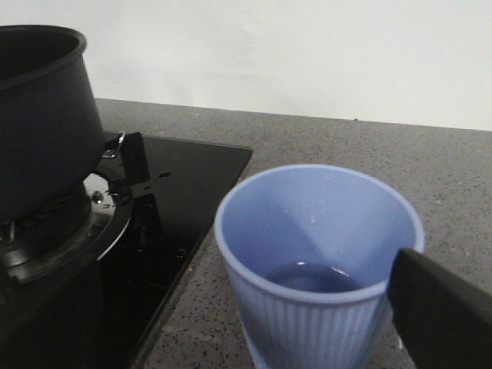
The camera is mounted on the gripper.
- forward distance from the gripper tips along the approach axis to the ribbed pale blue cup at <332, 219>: 0.073 m
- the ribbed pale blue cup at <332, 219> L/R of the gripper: right
